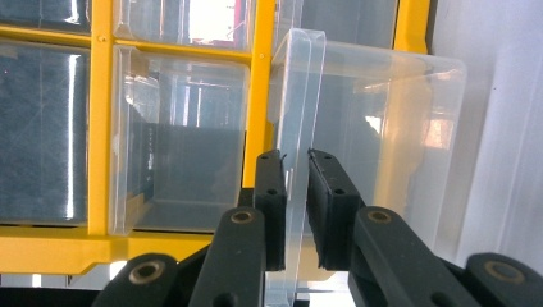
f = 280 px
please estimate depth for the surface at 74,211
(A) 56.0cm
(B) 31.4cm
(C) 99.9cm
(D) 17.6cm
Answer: D
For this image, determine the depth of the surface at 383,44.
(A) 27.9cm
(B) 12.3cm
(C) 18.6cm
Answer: C
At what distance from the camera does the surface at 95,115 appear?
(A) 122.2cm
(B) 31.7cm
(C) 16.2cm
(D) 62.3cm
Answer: C
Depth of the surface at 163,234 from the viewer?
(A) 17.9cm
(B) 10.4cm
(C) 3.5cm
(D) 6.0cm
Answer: A
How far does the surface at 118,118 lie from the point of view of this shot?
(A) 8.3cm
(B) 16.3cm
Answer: B
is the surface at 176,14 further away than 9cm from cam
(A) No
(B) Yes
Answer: B
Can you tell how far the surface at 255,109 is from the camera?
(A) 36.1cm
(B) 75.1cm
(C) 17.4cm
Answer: C
